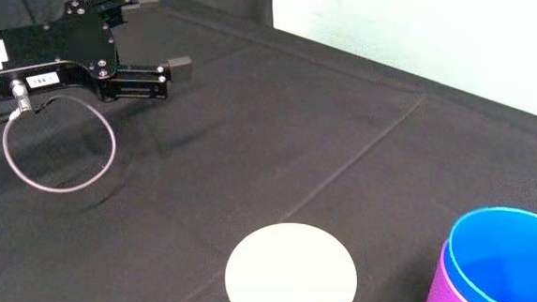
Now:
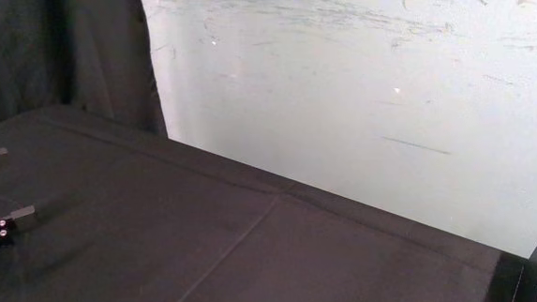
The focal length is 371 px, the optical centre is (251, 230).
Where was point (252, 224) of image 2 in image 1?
[395, 121]
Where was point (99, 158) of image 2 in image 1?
[218, 47]
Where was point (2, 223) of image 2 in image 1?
[160, 70]
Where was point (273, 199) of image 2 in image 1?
[417, 99]
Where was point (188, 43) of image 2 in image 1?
out of view
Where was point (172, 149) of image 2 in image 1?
[294, 43]
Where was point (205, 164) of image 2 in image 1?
[335, 59]
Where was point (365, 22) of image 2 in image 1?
out of view
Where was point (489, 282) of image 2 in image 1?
out of view
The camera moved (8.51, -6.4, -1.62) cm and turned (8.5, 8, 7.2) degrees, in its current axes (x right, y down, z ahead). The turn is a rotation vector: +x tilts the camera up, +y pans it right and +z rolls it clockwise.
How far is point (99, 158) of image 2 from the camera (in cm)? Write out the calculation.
In image 1: (218, 47)
Lens distortion: small
Corrected for the turn = (218, 47) rotated by (-8.5, -8, -7.2) degrees = (150, 116)
Shift in x = 150 - 99 = 51 px
Pixels from centre = 150 - 251 = -101 px
Depth = (focal length * move right - pixels from centre * move ahead) / shift = (371 * 8.51 - (-101) * (-1.62)) / 51 = (3157.21 - 163.62) / 51 = 2993.59 / 51 = 58.7 cm
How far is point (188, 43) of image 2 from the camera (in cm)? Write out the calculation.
In image 1: out of view, so can't triangulate
Depth ~ 83.1 cm
